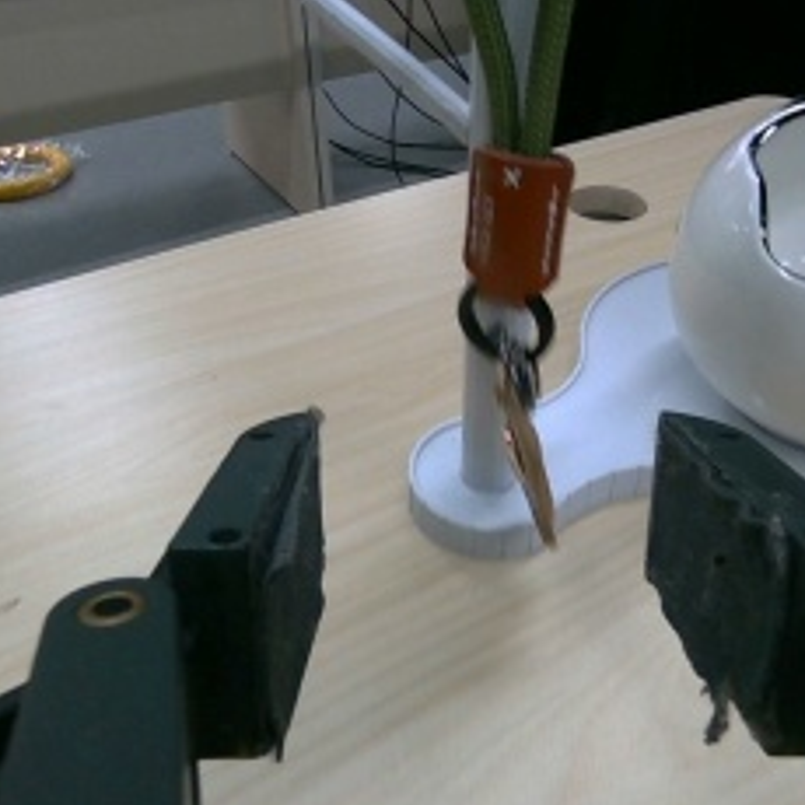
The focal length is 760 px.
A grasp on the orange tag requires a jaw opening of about 2.2 cm.
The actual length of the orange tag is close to 3.6 cm.
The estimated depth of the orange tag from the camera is 17.6 cm.
